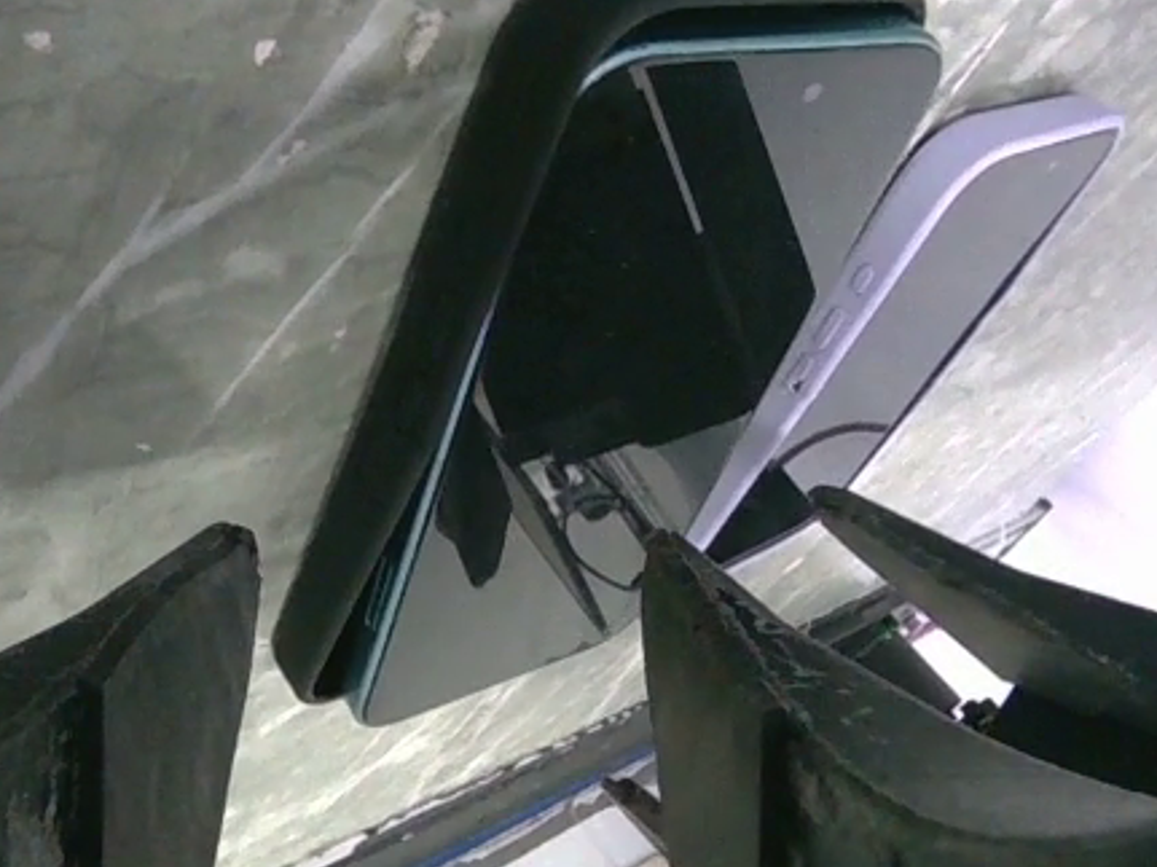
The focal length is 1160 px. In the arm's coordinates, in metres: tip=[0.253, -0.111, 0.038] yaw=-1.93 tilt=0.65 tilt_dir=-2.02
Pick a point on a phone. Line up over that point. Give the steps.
Phone: at (736, 135)
Going straight down, the gripper lands at: (316, 389)
Error right in the picture ≈ 0.059 m
Error up in the picture ≈ 0.027 m
Picture right, in the arm's axes = (cos(yaw), sin(yaw)) = (cos(-1.93), sin(-1.93)) = (-0.352, -0.936)
Picture up, in the arm's axes = (-sin(yaw), cos(yaw)) = (0.936, -0.352)
Move = error right * picture right + error up * picture up = 0.059 * (-0.352, -0.936) + 0.027 * (0.936, -0.352) = (0.005, -0.065) m
Goal = tip + move = (0.253, -0.111) + (0.005, -0.065) = (0.258, -0.176) m
Distance to move = sqrt(0.005^2 + (-0.065)^2) = 0.065 m
Lined up before moving (within 0.02 m)? 0.065 >= 0.02, so no
